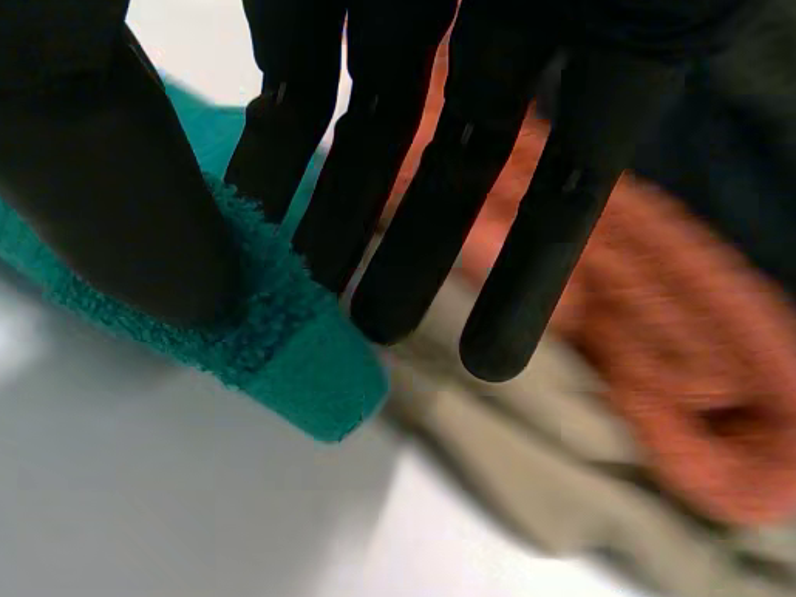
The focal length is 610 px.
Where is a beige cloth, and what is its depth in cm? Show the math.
Location: (535, 444)
Endpoints: (545, 549), (633, 439)
Apparent size = √((633 - 545)² + (549 - 439)²) = 141 px
Physical size ≈ 4.6 cm
Depth = focal length × physical size / apparent size = 610 × 4.6 / 141 = 19.9 cm
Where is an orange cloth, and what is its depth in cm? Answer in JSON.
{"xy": [696, 347], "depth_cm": 17.0}
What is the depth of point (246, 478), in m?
0.157
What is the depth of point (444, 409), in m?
0.188
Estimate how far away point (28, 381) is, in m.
0.140
